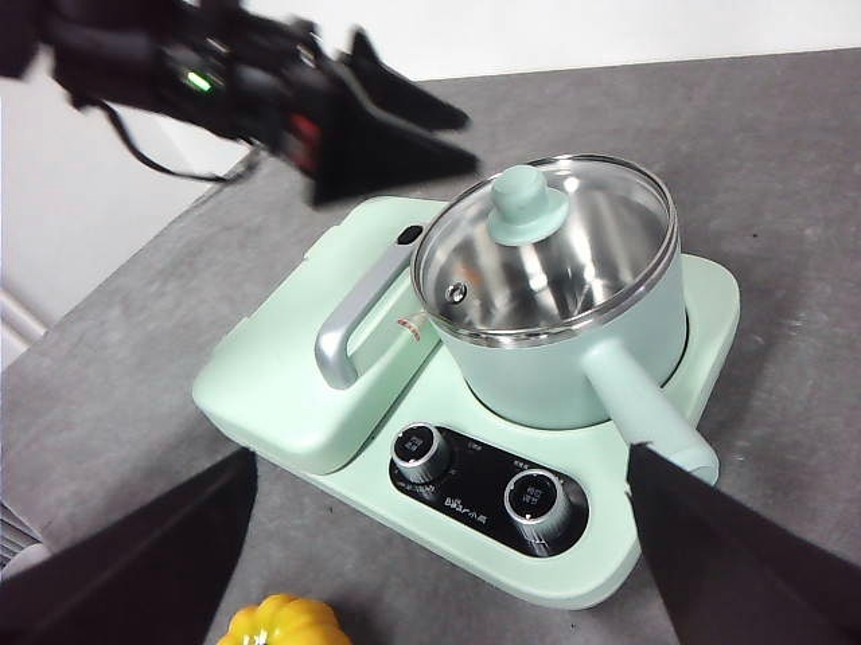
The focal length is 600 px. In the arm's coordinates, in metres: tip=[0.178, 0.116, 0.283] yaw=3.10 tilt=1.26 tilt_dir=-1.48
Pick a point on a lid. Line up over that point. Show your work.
Lid: pixel (557, 242)
Spot straight below the gripper: below the picture
Offset right in the picture ≈ 0.026 m
Offset up in the picture ≈ 0.215 m
Picture right, in the arm's axes = (cos(yaw), sin(yaw)) = (cos(3.10), sin(3.10)) = (-0.999, 0.042)
Picture up, in the arm's axes = (-sin(yaw), cos(yaw)) = (-0.042, -0.999)
Move = offset right * picture right + offset up * picture up = 0.026 * (-0.999, 0.042) + 0.215 * (-0.042, -0.999) = (-0.035, -0.214) m
New position = tip + move = (0.178, 0.116) + (-0.035, -0.214) = (0.143, -0.098) m
Distance to move = sqrt((-0.035)^2 + (-0.214)^2) = 0.217 m
Lined up before moving (within 0.02 m)? 0.217 >= 0.02, so no
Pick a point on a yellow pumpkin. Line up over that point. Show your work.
Yellow pumpkin: pixel (285, 618)
Spot straight below the gripper: below the picture
Offset right in the picture ≈ -0.182 m
Offset up in the picture ≈ 0.082 m
Picture right, in the arm's axes = (cos(yaw), sin(yaw)) = (cos(3.10), sin(3.10)) = (-0.999, 0.042)
Picture up, in the arm's axes = (-sin(yaw), cos(yaw)) = (-0.042, -0.999)
Move = offset right * picture right + offset up * picture up = -0.182 * (-0.999, 0.042) + 0.082 * (-0.042, -0.999) = (0.178, -0.090) m
New position = tip + move = (0.178, 0.116) + (0.178, -0.090) = (0.356, 0.026) m
Distance to move = sqrt(0.178^2 + (-0.090)^2) = 0.199 m
Lined up before moving (within 0.02 m)? 0.199 >= 0.02, so no
